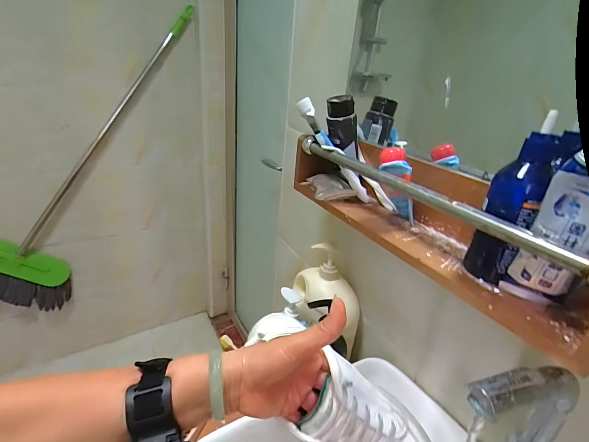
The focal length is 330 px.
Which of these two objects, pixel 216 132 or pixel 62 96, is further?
pixel 216 132

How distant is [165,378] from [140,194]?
135.5 cm

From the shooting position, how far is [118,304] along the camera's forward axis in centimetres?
152.3

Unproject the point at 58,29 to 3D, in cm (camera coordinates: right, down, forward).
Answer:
(-75.0, -60.5, 102.5)

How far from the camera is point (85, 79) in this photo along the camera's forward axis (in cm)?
111.8

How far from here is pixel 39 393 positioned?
262 mm

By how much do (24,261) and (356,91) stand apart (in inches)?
66.42

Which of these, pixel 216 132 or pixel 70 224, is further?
pixel 216 132

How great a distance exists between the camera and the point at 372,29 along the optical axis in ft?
6.21

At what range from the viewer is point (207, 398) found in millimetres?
288

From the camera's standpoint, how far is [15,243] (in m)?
1.19

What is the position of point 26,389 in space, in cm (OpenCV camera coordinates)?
(-21.8, 13.6, 26.3)

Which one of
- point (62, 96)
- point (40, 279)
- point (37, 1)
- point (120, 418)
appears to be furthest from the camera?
point (40, 279)

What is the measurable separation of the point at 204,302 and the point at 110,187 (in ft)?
2.30

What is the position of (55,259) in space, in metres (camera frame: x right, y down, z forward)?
(-0.946, 0.151, 1.280)

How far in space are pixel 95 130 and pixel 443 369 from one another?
1340 mm

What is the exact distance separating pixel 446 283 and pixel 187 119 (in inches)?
54.19

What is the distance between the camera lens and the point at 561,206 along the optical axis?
272 millimetres

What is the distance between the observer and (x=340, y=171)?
54.1 cm

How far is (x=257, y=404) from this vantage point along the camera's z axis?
292mm

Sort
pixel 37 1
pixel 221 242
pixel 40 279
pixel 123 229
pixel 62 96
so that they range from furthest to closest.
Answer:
pixel 221 242, pixel 123 229, pixel 40 279, pixel 62 96, pixel 37 1

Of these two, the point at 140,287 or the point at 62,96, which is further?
the point at 140,287

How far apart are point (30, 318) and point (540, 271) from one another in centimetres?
169.3
